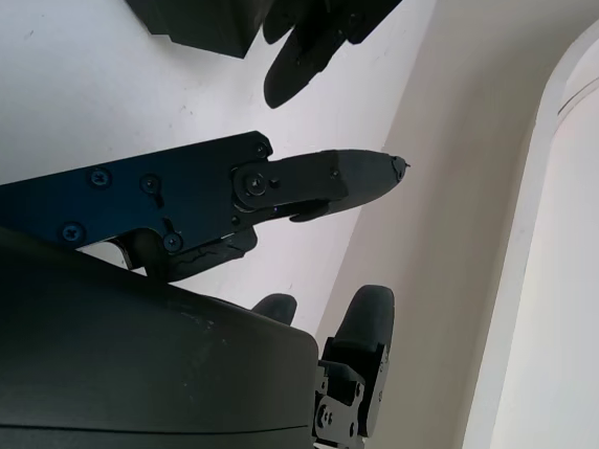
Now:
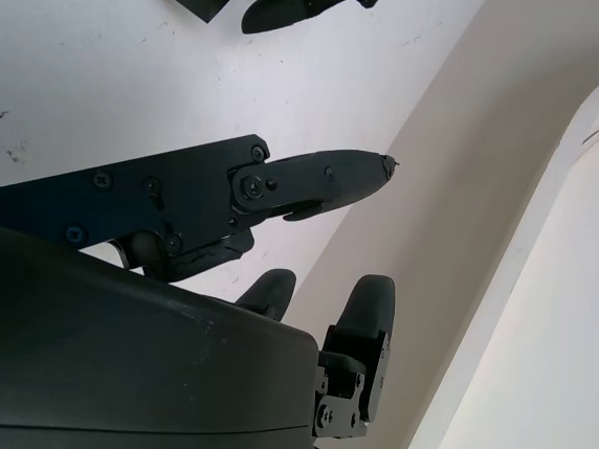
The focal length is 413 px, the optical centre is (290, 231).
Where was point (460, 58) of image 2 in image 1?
[427, 59]
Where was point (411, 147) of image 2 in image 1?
[399, 150]
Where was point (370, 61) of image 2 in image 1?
[349, 83]
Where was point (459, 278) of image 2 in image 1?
[471, 266]
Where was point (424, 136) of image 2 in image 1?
[409, 138]
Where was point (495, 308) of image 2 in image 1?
[513, 287]
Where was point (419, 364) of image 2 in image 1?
[451, 355]
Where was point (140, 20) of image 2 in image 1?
[163, 102]
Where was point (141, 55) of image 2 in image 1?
[167, 131]
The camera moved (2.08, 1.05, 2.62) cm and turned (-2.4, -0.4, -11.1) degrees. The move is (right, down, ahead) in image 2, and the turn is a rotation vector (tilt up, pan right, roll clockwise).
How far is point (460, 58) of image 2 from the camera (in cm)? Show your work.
In image 1: (427, 59)
Lens distortion: small
Corrected for the turn = (427, 59) rotated by (2.4, 0.4, 11.1) degrees = (465, 69)
Parallax in y = 69 − 58 = 11 px
Pixels from centre = 69 − 231 = -162 px
Depth = (focal length × move down − pixels from centre × move ahead) ÷ parallax = (413 × 1.05 − (-162) × 2.62) ÷ 11 = (433.65 − (-424.44)) ÷ 11 = 858.09 ÷ 11 = 78.0 cm
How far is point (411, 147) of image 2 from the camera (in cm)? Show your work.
In image 1: (399, 150)
Lens distortion: small
Corrected for the turn = (399, 150) rotated by (2.4, 0.4, 11.1) degrees = (418, 155)
Parallax in y = 155 − 147 = 8 px, too small to triangulate
Estimated depth ≈ 70.9 cm
